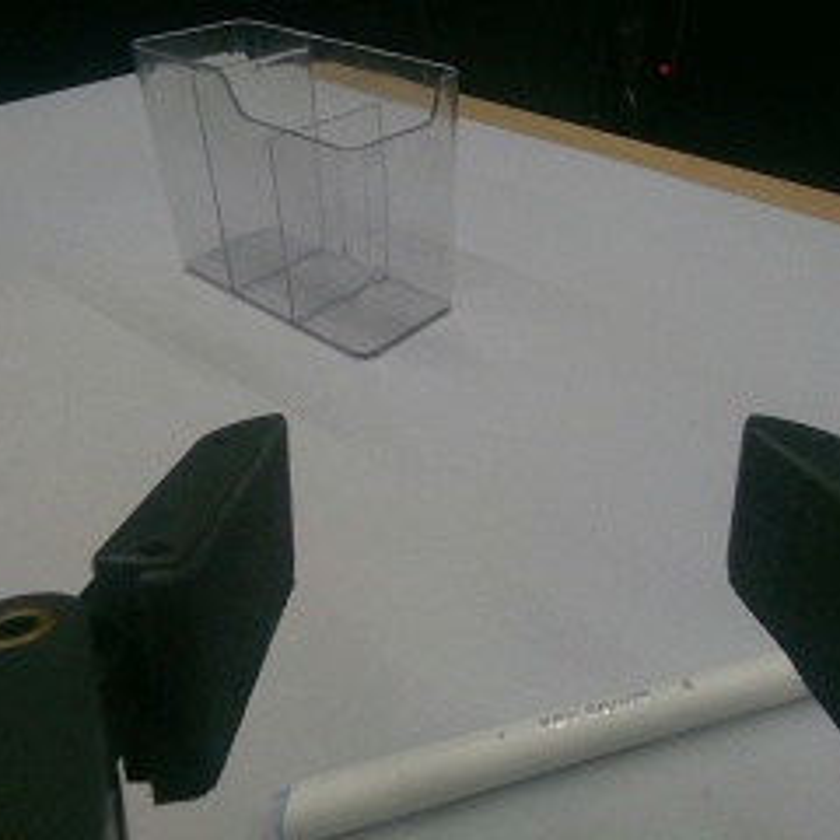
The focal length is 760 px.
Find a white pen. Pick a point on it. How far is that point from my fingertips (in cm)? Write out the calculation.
Where the fingertips would meet: pixel (492, 464), depth ≈ 11.2 cm
White pen: pixel (365, 796), depth ≈ 16.0 cm
Ahead = object depth − fingertip depth = 16.0 − 11.2 = 4.8 cm
Right of the fingertips ≈ -2.3 cm
Down from the fingertips ≈ 7.3 cm
Total distance = √(ahead² + right² + down²) = √(4.8² + (-2.3)² + 7.3²) = 9.0 cm
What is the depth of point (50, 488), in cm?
24.7
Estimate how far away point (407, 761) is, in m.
0.17
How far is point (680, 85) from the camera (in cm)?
212.6
